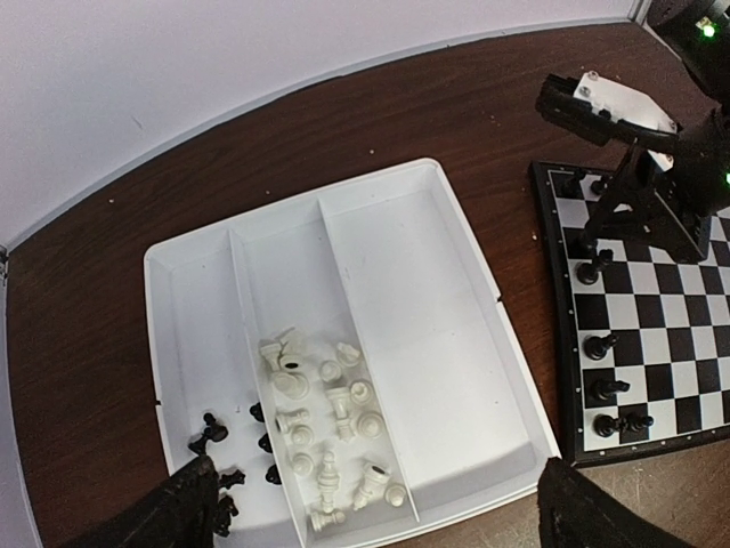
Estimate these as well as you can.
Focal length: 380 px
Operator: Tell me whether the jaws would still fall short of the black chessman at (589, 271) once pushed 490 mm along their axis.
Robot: no
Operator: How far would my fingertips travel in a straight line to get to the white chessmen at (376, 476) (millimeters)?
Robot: 172 mm
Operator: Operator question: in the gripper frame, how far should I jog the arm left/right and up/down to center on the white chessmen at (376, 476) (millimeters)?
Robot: left by 1 mm / down by 136 mm
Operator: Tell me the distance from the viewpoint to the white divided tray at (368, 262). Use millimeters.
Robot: 322 mm
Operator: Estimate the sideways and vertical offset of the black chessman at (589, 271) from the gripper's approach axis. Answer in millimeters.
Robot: right by 176 mm / down by 22 mm
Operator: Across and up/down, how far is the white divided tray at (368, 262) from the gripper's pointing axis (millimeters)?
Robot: left by 9 mm / down by 29 mm
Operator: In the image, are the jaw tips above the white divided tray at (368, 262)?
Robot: no
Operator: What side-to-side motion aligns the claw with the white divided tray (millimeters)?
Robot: left by 9 mm
